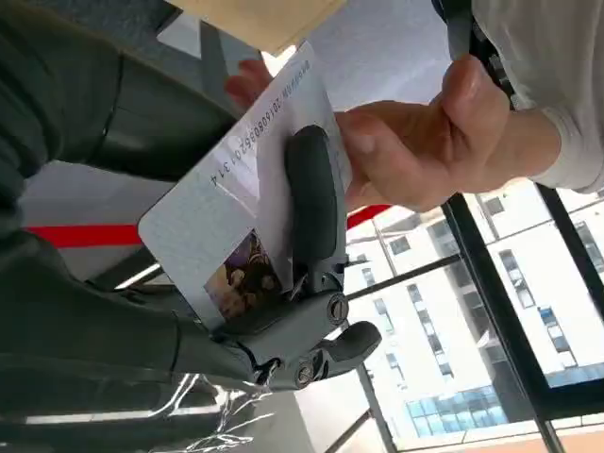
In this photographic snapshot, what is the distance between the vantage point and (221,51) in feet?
4.344

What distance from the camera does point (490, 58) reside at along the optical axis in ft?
3.250

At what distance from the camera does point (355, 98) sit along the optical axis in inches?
99.82

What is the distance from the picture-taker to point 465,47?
2.937 ft

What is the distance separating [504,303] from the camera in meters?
2.865

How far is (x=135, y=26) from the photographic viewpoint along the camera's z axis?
4.603 ft

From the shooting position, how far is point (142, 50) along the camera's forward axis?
4.971 feet

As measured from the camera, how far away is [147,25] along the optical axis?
55.48 inches
